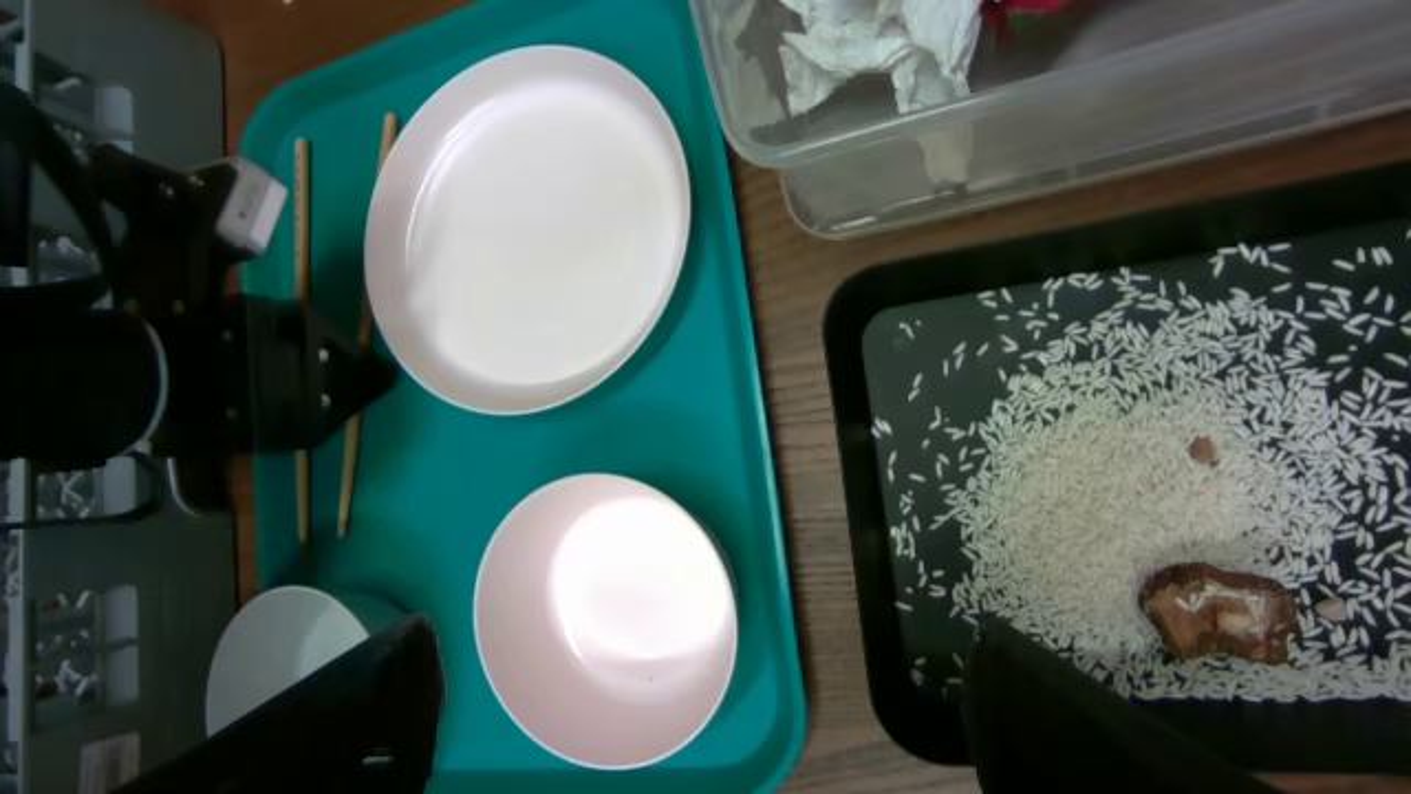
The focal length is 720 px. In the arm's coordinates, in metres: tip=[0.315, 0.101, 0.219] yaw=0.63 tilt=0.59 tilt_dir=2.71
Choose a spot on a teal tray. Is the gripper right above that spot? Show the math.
Teal tray: pixel (669, 428)
Spot straight below the gripper: (863, 515)
Error right in the image ≈ -0.090 m
Error up in the image ≈ 0.037 m
Image right, in the arm's axes = (cos(yaw), sin(yaw)) = (cos(0.63), sin(0.63)) = (0.808, 0.589)
Image up, in the arm's axes = (-sin(yaw), cos(yaw)) = (-0.589, 0.808)
Move = error right · image right + error up · image up = -0.090 · (0.808, 0.589) + 0.037 · (-0.589, 0.808) = (-0.095, -0.023) m
Target = tip + move = (0.315, 0.101) + (-0.095, -0.023) = (0.220, 0.078) m
Length of the move = √((-0.095)² + (-0.023)²) = 0.098 m
Lined up (within 0.02 m)? 0.098 ≥ 0.02, so no
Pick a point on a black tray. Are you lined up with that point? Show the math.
Black tray: pixel (1334, 735)
Spot straight below the gripper: (863, 515)
Error right in the image ≈ 0.161 m
Error up in the image ≈ -0.069 m
Image right, in the arm's axes = (cos(yaw), sin(yaw)) = (cos(0.63), sin(0.63)) = (0.808, 0.589)
Image up, in the arm's axes = (-sin(yaw), cos(yaw)) = (-0.589, 0.808)
Move = error right · image right + error up · image up = 0.161 · (0.808, 0.589) + (-0.069) · (-0.589, 0.808) = (0.171, 0.039) m
Target = tip + move = (0.315, 0.101) + (0.171, 0.039) = (0.486, 0.140) m
Length of the move = √(0.171² + 0.039²) = 0.175 m
Lined up (within 0.02 m)? 0.175 ≥ 0.02, so no
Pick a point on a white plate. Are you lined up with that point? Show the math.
White plate: pixel (532, 197)
Spot straight below the gripper: (863, 515)
Error right in the image ≈ -0.167 m
Error up in the image ≈ 0.156 m
Image right, in the arm's axes = (cos(yaw), sin(yaw)) = (cos(0.63), sin(0.63)) = (0.808, 0.589)
Image up, in the arm's axes = (-sin(yaw), cos(yaw)) = (-0.589, 0.808)
Move = error right · image right + error up · image up = -0.167 · (0.808, 0.589) + 0.156 · (-0.589, 0.808) = (-0.227, 0.028) m
Target = tip + move = (0.315, 0.101) + (-0.227, 0.028) = (0.088, 0.129) m
Length of the move = √((-0.227)² + 0.028²) = 0.229 m
Lined up (within 0.02 m)? 0.229 ≥ 0.02, so no
